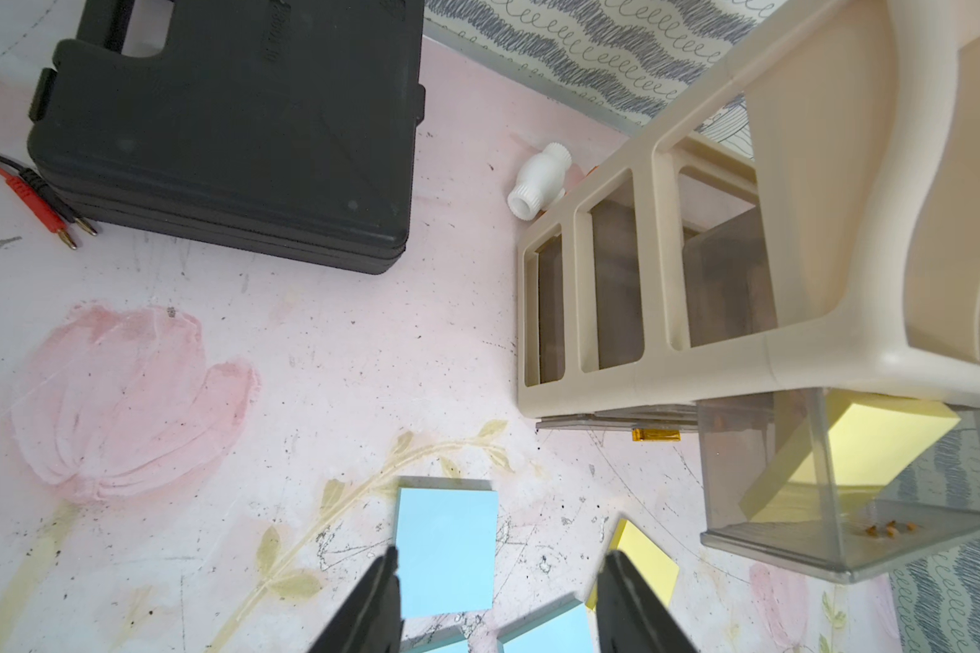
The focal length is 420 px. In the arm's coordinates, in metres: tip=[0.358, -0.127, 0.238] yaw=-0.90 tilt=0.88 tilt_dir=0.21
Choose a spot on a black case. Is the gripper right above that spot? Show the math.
Black case: at (242, 141)
Going straight down, the gripper lands at: (348, 511)
Gap right in the image ~ -0.087 m
Gap up in the image ~ 0.191 m
Image right, in the arm's axes = (cos(yaw), sin(yaw)) = (cos(-0.90), sin(-0.90)) = (0.622, -0.783)
Image up, in the arm's axes = (-sin(yaw), cos(yaw)) = (0.783, 0.622)
Move = gap right * image right + gap up * image up = -0.087 * (0.622, -0.783) + 0.191 * (0.783, 0.622) = (0.095, 0.187) m
Target = tip + move = (0.358, -0.127) + (0.095, 0.187) = (0.453, 0.060) m
Length of the move = sqrt(0.095**2 + 0.187**2) = 0.210 m
Lined up (within 0.02 m)? 0.210 >= 0.02, so no
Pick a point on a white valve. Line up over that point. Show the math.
White valve: at (539, 190)
Going straight down, the gripper lands at: (348, 511)
Gap right in the image ~ 0.134 m
Gap up in the image ~ 0.252 m
Image right, in the arm's axes = (cos(yaw), sin(yaw)) = (cos(-0.90), sin(-0.90)) = (0.622, -0.783)
Image up, in the arm's axes = (-sin(yaw), cos(yaw)) = (0.783, 0.622)
Move = gap right * image right + gap up * image up = 0.134 * (0.622, -0.783) + 0.252 * (0.783, 0.622) = (0.281, 0.052) m
Target = tip + move = (0.358, -0.127) + (0.281, 0.052) = (0.639, -0.075) m
Length of the move = sqrt(0.281**2 + 0.052**2) = 0.286 m
Already lined up (within 0.02 m)? 0.286 >= 0.02, so no
